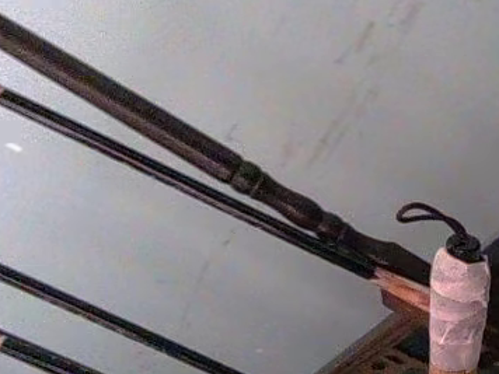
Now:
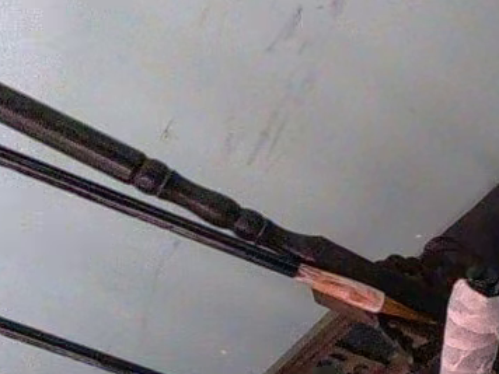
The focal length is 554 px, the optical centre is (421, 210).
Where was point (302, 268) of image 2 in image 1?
[377, 271]
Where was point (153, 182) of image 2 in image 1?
[248, 183]
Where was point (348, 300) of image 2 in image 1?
[418, 304]
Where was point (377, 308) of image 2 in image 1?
hidden
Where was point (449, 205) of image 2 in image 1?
[495, 219]
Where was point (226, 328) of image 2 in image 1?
[265, 326]
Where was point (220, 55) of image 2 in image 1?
[291, 64]
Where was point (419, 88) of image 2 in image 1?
[478, 105]
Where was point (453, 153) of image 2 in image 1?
out of view
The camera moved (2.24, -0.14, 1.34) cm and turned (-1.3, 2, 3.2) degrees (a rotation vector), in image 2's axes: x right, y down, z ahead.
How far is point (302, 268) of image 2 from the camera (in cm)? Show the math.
In image 1: (377, 271)
Lens distortion: small
With the camera's turn undone = (377, 271) rotated by (1.3, -2, -3.2) degrees = (361, 261)
Parallax in x = 361 - 302 = 59 px
Pixels from centre = 361 - 421 = -60 px
Depth = (focal length * move right - pixels from centre * move ahead) / parallax = (554 * 2.24 - (-60) * 1.34) / 59 = (1240.96 - (-80.4)) / 59 = 1321.36 / 59 = 22.4 cm
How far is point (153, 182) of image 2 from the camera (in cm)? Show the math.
In image 1: (248, 183)
Lens distortion: small
With the camera's turn undone = (248, 183) rotated by (1.3, -2, -3.2) degrees = (225, 180)
Parallax in x = 225 - 153 = 72 px
Pixels from centre = 225 - 421 = -196 px
Depth = (focal length * move right - pixels from centre * move ahead) / parallax = (554 * 2.24 - (-196) * 1.34) / 72 = (1240.96 - (-262.64)) / 72 = 1503.6 / 72 = 20.9 cm
